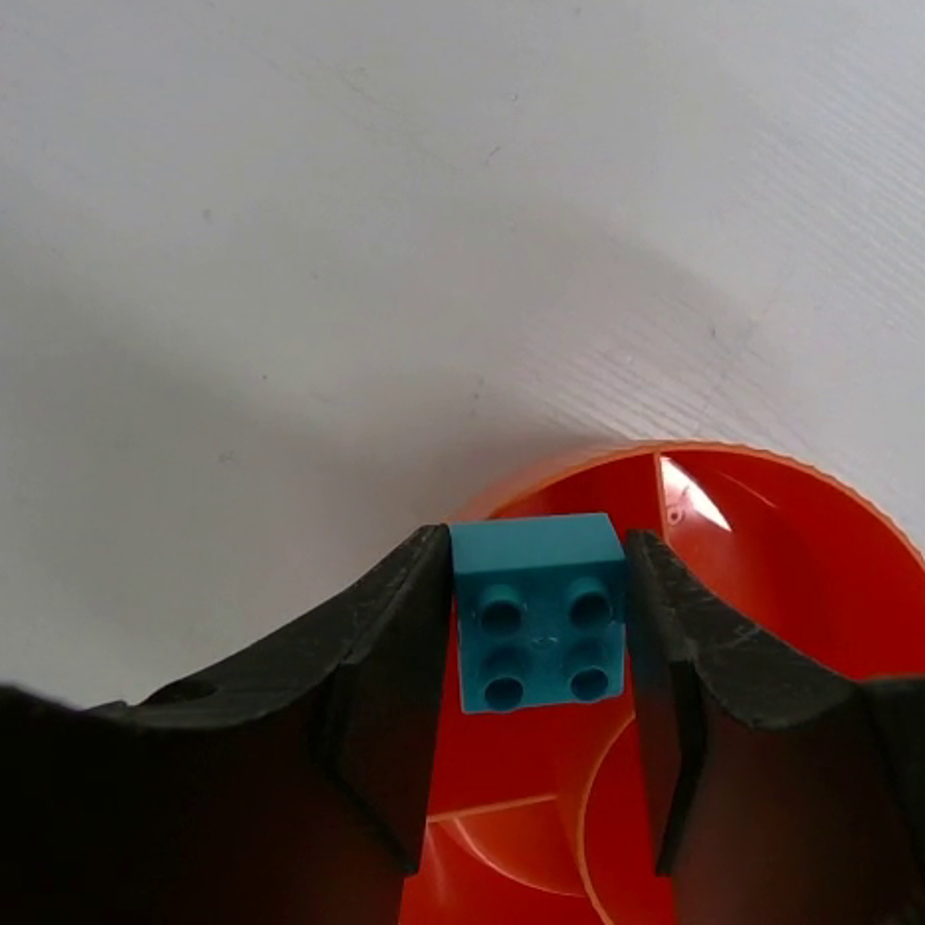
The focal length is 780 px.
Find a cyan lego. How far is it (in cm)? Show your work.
Position in the image: (537, 616)
Edges: (537, 518), (549, 706)
Apparent span = sqrt((549 - 537)**2 + (706 - 518)**2) = 188 px
True span ~ 3.5 cm
Distance from the camera = focal length * true span / apparent span = 780 * 3.5 / 188 = 14.5 cm
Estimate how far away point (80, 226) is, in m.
0.236
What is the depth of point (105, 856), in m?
0.044
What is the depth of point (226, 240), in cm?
24.3
